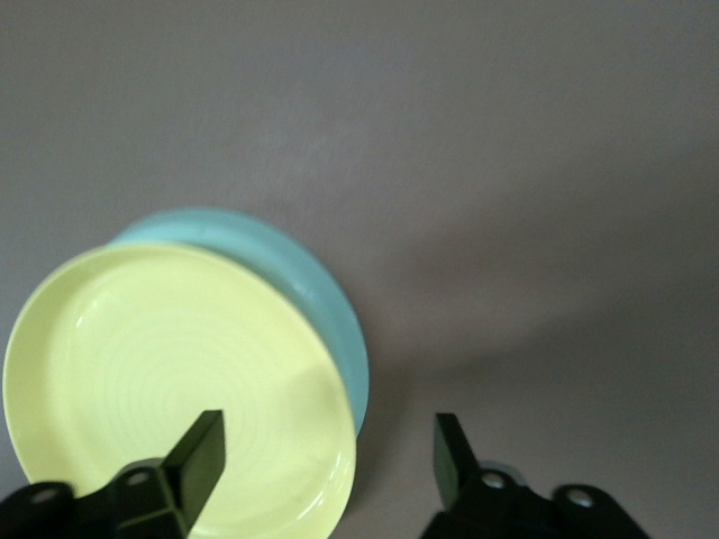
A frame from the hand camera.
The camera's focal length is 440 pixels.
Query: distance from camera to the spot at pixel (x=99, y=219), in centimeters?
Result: The camera is 24.9 cm from the spot at pixel (x=99, y=219).
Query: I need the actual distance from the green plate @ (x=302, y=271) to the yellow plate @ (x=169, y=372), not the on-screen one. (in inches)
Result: 3.7 in or so.
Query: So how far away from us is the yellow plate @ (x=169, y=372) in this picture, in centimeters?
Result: 23.5 cm from the camera.
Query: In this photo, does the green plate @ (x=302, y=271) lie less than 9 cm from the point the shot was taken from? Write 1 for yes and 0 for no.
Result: 0
